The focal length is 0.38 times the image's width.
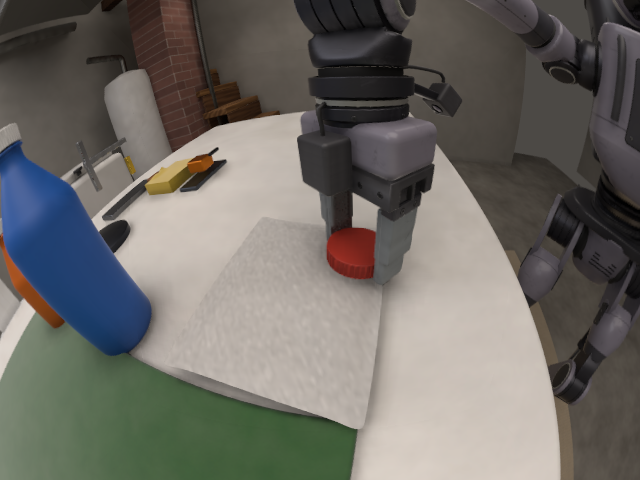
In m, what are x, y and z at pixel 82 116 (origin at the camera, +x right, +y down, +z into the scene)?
(-2.200, -1.144, 1.259)

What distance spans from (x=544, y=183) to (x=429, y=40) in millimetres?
2000

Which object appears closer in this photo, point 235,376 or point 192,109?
point 235,376

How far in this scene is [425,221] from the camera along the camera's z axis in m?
0.28

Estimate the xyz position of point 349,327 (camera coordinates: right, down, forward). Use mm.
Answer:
(22, 66, 174)

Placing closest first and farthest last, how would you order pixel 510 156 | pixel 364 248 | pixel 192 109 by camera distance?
pixel 364 248 → pixel 192 109 → pixel 510 156

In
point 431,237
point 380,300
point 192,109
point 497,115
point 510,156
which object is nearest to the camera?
point 380,300

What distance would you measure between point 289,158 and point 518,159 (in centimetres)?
345.6

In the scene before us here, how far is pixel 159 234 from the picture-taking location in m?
0.34

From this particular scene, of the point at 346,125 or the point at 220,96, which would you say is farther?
the point at 220,96

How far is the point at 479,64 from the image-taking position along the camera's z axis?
5.326 ft

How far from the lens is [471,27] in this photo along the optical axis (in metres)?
1.39

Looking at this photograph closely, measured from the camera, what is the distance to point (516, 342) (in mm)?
147

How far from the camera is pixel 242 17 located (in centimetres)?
168.1

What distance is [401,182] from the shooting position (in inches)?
5.25

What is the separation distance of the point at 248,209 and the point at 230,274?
0.494 ft

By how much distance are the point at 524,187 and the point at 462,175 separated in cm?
73.4

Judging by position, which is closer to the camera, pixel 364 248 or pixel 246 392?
pixel 246 392

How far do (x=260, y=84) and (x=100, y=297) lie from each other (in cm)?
272.5

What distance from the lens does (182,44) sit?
133.7 cm

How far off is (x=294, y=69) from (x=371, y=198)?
2588mm

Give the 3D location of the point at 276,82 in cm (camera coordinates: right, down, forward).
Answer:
(-46.0, -166.7, 217.3)

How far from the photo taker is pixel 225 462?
10.5 cm
